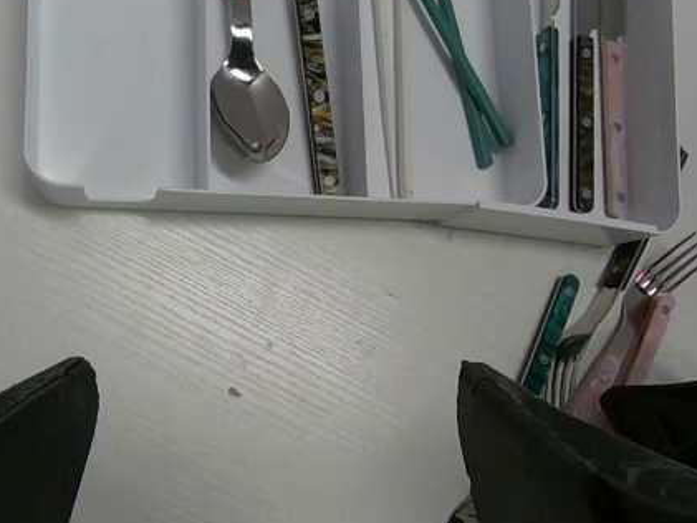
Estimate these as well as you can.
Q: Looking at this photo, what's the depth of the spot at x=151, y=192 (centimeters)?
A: ~31.9 cm
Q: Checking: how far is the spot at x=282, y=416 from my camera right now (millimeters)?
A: ~328 mm
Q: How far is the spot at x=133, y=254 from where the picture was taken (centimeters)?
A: ~31.5 cm
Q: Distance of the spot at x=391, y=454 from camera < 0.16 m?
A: no
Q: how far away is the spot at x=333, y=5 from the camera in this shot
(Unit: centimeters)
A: ~37.4 cm
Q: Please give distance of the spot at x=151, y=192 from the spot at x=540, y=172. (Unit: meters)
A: ~0.210 m
